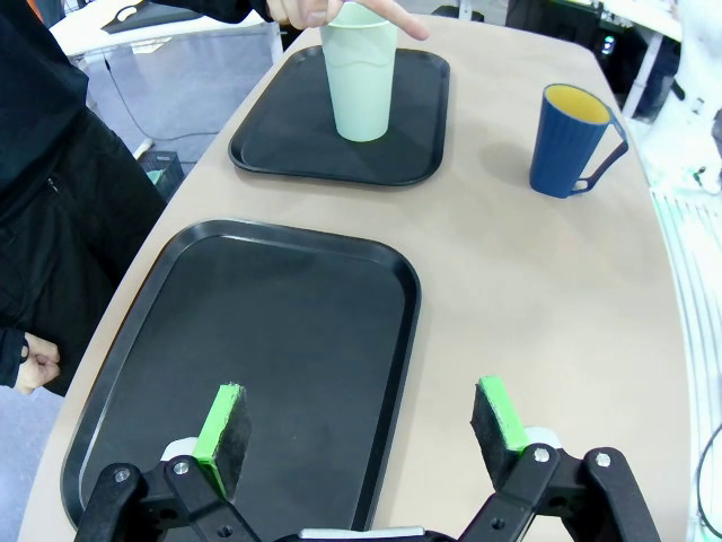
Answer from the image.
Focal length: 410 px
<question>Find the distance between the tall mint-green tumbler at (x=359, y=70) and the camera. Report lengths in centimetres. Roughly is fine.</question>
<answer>40</answer>
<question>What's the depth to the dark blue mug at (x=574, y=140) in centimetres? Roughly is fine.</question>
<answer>36</answer>
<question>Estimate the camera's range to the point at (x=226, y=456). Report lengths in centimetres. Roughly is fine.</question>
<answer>11</answer>
